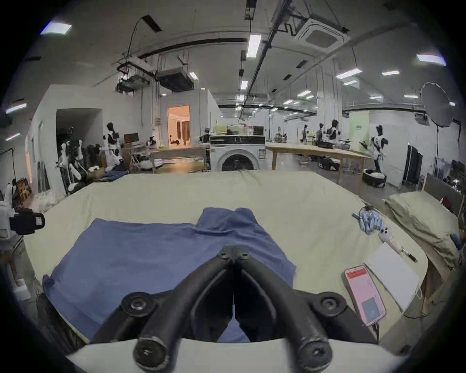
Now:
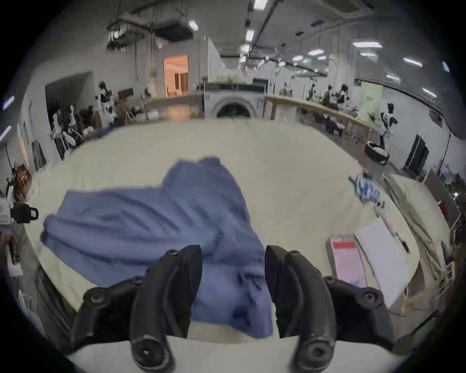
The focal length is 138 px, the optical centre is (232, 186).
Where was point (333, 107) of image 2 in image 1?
[327, 145]
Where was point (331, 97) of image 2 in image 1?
[324, 135]
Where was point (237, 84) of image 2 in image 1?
[240, 137]
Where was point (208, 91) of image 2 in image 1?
[213, 144]
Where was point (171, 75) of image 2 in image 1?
[173, 124]
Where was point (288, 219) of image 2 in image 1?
[308, 263]
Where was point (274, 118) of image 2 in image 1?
[275, 166]
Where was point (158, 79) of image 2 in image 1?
[162, 127]
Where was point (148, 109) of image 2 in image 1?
[154, 158]
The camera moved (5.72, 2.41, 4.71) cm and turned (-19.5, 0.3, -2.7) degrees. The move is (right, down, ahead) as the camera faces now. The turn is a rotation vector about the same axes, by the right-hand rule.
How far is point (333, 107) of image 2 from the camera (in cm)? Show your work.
In image 1: (327, 145)
Lens distortion: too large to triangulate
Estimated depth ≈ 141.4 cm
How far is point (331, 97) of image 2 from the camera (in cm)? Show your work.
In image 1: (324, 135)
Lens distortion: too large to triangulate
Estimated depth ≈ 329.9 cm
